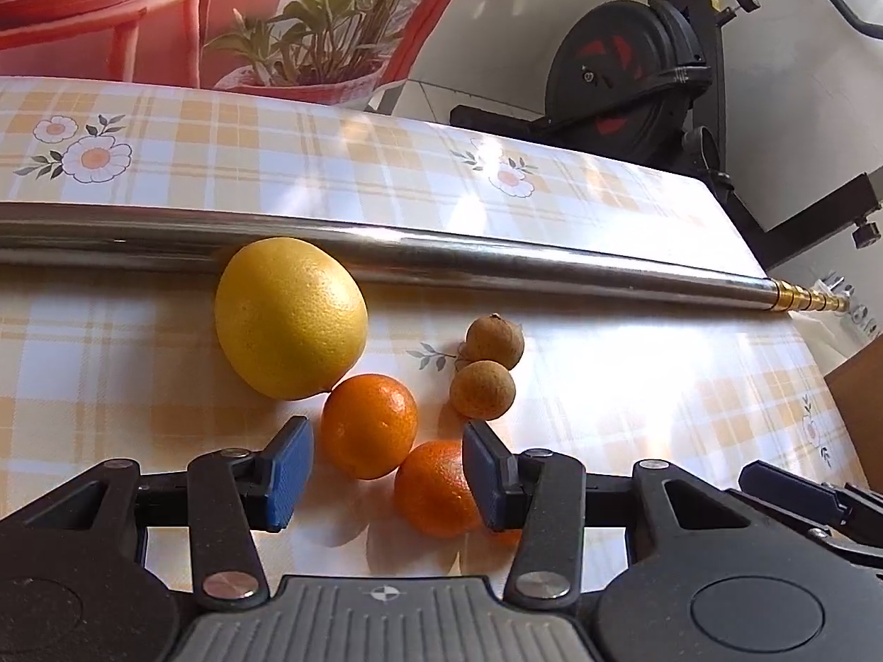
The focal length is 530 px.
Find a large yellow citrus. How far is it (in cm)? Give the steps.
Location: (291, 318)
Edges: (227, 265), (347, 371)
Size in the image = √((347 - 227)² + (371 - 265)²) = 160 px
Real size ≈ 5.7 cm
Depth = focal length · real size / size in the image = 530 · 5.7 / 160 = 18.9 cm
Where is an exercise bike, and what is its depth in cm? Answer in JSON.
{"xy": [634, 84], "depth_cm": 101.8}
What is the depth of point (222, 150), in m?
0.283
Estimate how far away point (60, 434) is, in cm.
16.6
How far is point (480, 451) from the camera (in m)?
0.121
